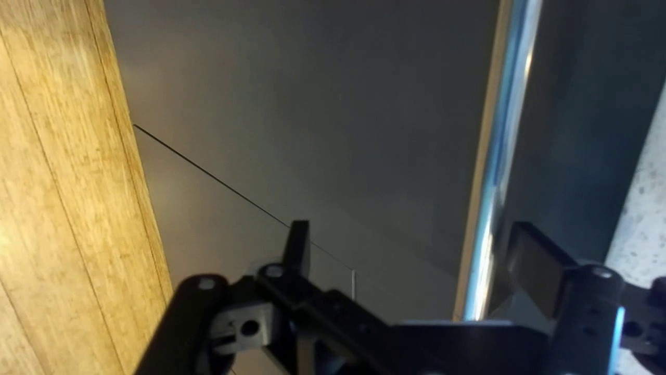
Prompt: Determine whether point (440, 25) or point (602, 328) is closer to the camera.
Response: point (602, 328)

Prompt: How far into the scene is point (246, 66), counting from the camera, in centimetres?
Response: 33.9 centimetres

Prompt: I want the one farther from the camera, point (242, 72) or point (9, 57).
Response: point (9, 57)

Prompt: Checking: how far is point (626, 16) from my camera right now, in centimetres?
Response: 12.9 centimetres

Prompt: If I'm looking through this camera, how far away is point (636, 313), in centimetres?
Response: 11.1 centimetres

